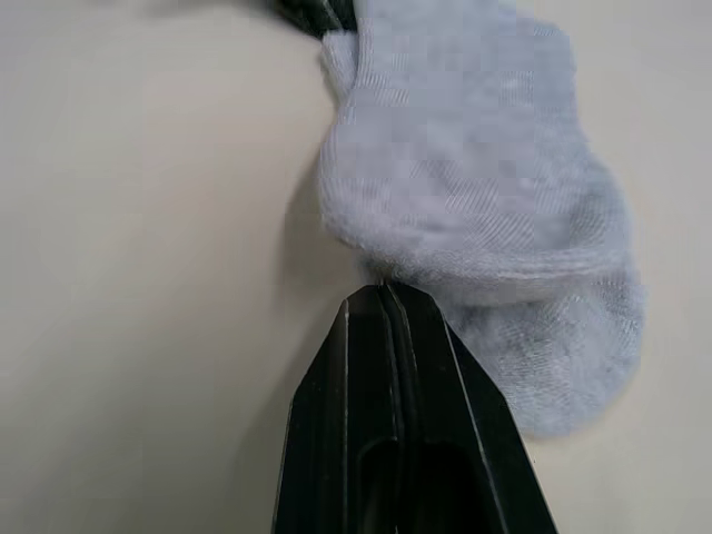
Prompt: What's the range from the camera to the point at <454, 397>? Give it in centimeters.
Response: Roughly 6.1 centimeters from the viewpoint.

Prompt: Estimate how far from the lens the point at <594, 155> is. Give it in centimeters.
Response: It's about 13.3 centimeters away.

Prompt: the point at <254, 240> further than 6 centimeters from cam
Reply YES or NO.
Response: YES.

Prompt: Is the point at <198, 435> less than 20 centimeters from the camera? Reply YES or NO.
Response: YES.

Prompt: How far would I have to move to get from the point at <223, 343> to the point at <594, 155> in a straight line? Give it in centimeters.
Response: It's about 12.0 centimeters.

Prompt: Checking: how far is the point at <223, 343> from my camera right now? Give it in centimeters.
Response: About 10.2 centimeters from the camera.

